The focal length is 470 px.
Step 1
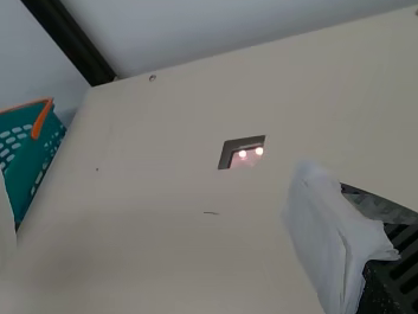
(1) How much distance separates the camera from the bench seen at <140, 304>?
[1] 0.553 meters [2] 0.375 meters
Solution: 1
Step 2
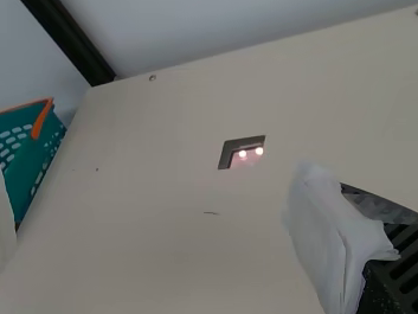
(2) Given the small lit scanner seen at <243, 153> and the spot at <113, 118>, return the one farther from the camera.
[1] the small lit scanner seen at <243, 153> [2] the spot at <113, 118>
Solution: 2
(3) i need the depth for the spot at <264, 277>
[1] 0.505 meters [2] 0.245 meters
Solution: 1
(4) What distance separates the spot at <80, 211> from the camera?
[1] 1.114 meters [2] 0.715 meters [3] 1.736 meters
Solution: 2
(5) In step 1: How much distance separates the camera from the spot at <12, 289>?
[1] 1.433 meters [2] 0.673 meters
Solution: 2
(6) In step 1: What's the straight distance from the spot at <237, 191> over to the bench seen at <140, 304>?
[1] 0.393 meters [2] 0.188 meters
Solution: 2
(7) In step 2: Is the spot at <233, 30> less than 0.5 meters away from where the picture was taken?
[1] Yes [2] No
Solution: 2
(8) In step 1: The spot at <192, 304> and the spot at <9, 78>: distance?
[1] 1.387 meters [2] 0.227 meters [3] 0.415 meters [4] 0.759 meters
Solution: 4
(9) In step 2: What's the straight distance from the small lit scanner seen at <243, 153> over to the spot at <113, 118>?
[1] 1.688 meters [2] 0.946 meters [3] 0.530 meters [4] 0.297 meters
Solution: 4
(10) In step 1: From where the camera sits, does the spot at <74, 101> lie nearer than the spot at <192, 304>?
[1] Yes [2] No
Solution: 2
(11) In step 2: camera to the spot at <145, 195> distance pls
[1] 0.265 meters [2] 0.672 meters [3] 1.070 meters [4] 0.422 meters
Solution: 2
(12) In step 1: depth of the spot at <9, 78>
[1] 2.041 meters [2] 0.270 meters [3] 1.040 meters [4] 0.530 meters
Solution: 3
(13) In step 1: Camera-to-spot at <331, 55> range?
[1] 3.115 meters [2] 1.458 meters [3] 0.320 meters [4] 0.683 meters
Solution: 4
